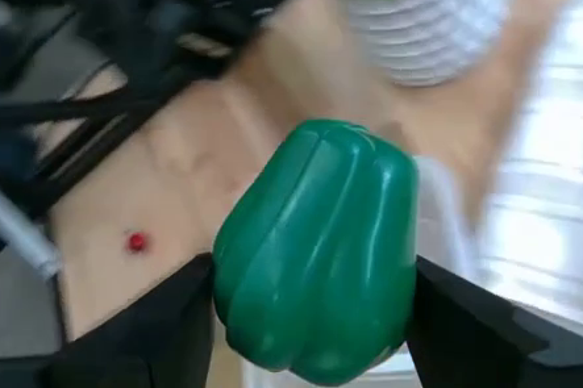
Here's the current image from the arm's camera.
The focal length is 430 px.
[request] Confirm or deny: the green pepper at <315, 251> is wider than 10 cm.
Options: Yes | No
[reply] No
